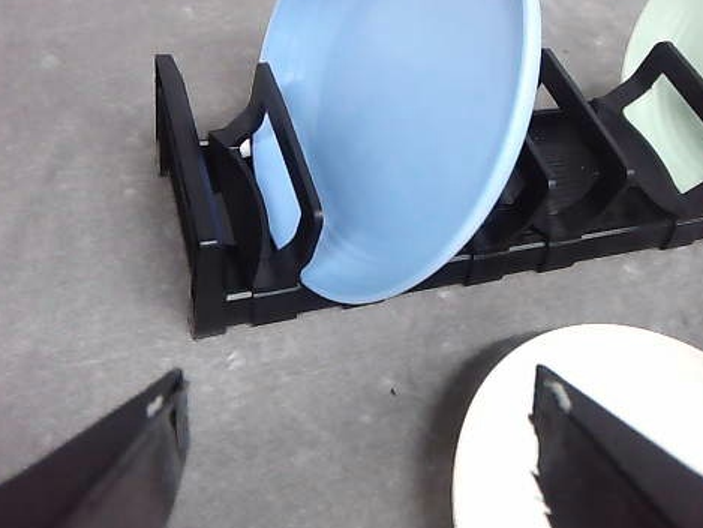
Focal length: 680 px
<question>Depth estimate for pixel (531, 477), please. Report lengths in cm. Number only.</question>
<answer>33.5</answer>
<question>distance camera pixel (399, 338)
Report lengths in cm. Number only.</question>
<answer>36.9</answer>
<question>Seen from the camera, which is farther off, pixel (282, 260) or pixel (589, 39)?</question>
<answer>pixel (589, 39)</answer>
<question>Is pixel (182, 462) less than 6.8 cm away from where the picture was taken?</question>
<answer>No.</answer>
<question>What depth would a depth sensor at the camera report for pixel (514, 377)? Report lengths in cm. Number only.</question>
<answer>34.4</answer>
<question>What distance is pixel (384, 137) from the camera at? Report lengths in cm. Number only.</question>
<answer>33.8</answer>
